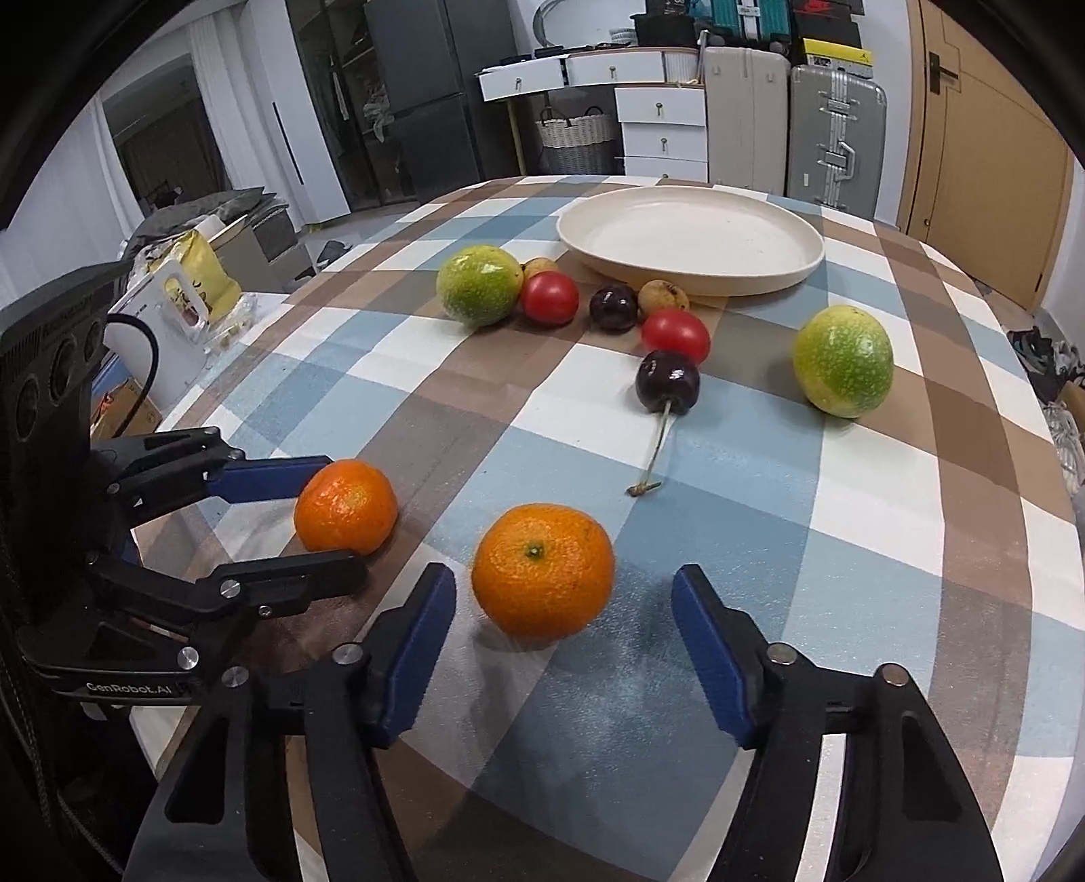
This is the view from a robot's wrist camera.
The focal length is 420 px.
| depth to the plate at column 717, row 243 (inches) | 10.6 |
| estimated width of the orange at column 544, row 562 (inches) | 1.5 |
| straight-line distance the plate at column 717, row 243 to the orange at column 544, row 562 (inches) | 11.2 |
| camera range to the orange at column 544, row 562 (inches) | 4.1 |
